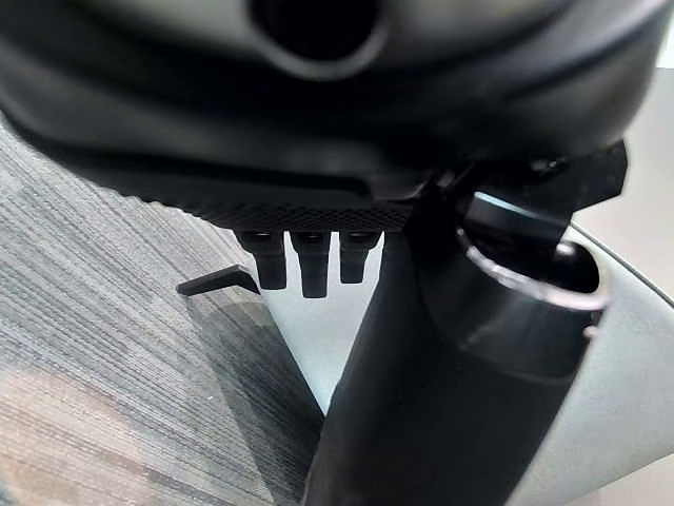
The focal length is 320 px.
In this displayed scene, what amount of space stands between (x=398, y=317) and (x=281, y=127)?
0.039 meters

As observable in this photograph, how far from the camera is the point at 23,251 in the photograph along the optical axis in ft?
0.926

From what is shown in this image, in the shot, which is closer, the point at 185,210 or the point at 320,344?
the point at 185,210

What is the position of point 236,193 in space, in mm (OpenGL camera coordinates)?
(-23, 15, -65)

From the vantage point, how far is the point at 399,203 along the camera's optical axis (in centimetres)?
7.0

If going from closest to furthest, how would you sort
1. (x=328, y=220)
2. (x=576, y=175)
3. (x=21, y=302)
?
(x=576, y=175), (x=328, y=220), (x=21, y=302)

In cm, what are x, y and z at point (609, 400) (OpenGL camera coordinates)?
(34.7, -18.1, -43.0)

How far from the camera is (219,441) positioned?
370 mm

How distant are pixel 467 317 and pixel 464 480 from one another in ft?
0.112

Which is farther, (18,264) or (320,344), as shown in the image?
(320,344)

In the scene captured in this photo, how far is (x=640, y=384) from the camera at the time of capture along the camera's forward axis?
425mm

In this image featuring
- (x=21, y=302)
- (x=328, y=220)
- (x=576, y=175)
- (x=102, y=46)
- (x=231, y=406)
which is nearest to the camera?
(x=102, y=46)

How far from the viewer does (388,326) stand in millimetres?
63

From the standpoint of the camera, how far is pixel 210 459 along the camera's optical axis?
0.346 metres

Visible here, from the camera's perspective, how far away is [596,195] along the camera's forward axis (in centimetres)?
6.7

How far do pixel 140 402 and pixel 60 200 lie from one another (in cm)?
23.4

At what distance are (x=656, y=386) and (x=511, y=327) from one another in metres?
0.559

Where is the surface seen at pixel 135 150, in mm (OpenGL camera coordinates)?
(-36, 19, -53)

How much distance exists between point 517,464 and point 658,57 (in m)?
0.072

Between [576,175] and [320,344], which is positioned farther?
[320,344]

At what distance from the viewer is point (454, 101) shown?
0.158ft

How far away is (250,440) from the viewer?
41.5cm

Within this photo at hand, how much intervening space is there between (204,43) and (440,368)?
6.0cm
